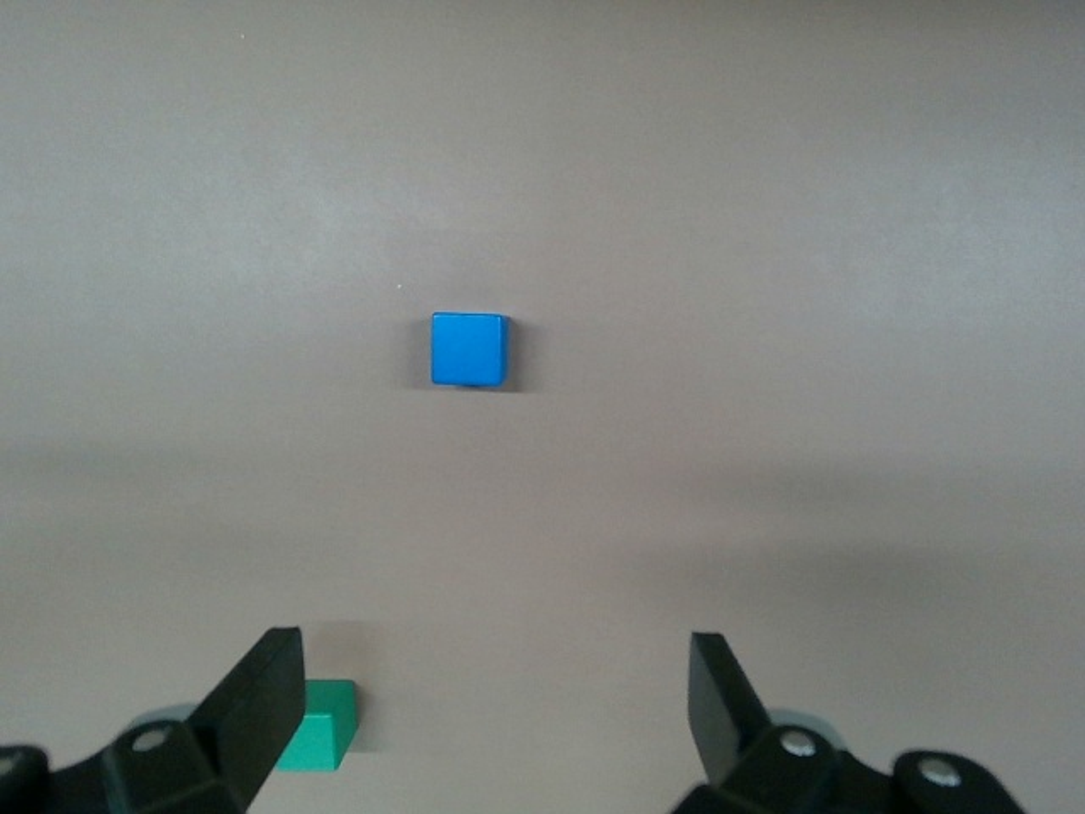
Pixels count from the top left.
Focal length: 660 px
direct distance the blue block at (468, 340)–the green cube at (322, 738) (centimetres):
32
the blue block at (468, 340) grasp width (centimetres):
5
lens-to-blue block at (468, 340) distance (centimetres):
45
